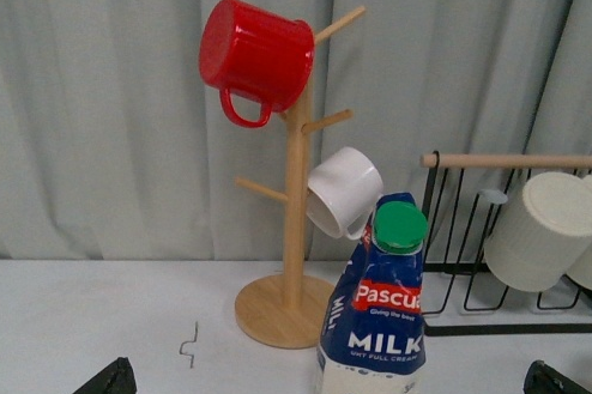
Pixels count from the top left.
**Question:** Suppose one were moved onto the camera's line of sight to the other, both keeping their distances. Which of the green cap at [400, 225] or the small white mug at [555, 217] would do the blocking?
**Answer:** the green cap

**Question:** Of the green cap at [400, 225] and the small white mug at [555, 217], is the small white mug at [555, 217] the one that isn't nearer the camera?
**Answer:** yes

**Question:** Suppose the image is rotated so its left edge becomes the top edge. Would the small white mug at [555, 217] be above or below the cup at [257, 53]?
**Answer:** below

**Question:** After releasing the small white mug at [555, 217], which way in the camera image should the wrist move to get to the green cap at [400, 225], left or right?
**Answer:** left

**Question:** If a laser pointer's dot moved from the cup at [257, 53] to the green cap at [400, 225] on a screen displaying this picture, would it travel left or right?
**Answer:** right

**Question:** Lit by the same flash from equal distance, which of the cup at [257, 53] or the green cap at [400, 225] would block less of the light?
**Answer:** the green cap

